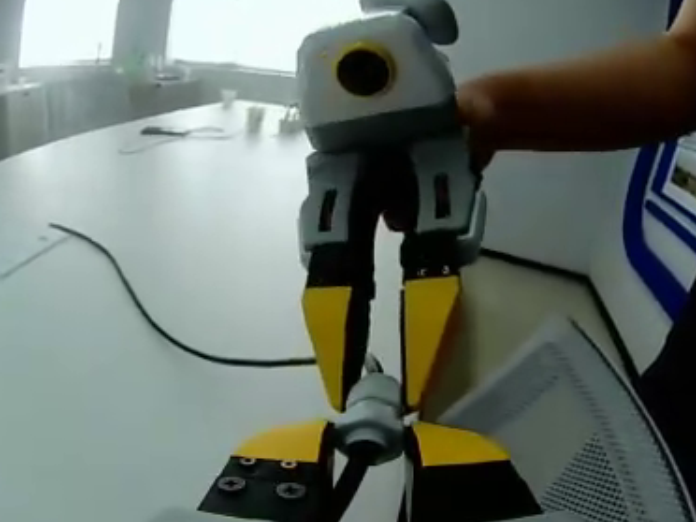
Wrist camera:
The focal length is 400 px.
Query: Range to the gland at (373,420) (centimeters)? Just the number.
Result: 11.6
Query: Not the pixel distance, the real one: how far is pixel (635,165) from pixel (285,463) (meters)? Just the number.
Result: 2.432
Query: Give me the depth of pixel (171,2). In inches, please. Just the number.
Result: 95.4
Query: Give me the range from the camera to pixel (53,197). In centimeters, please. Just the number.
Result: 65.0
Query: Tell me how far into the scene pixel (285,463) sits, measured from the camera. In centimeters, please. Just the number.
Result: 8.8
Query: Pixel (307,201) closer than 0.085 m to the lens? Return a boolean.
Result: false
